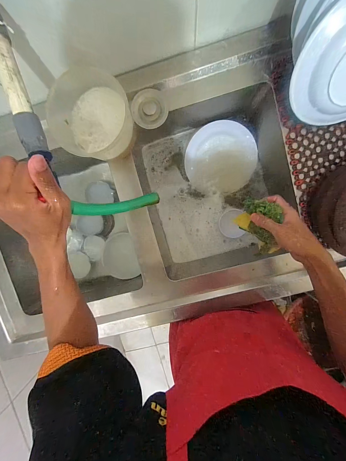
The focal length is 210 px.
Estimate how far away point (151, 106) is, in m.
0.478
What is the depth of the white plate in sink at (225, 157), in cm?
66.9
